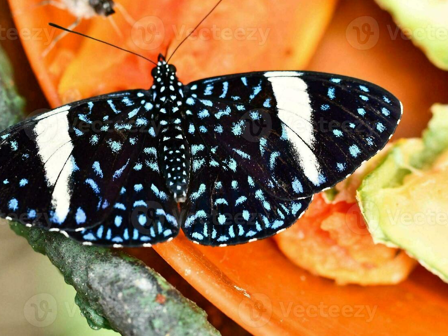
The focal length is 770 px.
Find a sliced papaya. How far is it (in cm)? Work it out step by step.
Pixel: (342, 240)
Endpoints: (306, 211), (399, 281)
Span in pixels = sqrt((399 - 306)**2 + (281 - 211)**2) = 116 px
Actual span ~ 2.1 cm
Distance = focal length * actual span / span in pixels = 770 * 2.1 / 116 = 13.9 cm
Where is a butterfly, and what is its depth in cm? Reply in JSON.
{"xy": [183, 157], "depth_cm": 12.3}
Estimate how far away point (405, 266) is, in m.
0.138
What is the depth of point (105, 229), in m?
0.120
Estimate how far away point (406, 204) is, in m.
0.128
